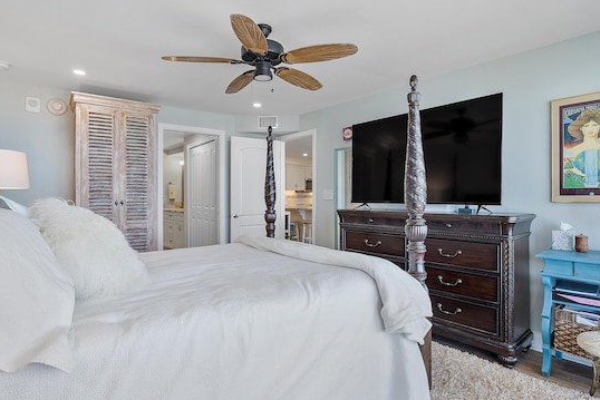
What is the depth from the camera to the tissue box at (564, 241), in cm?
249.2
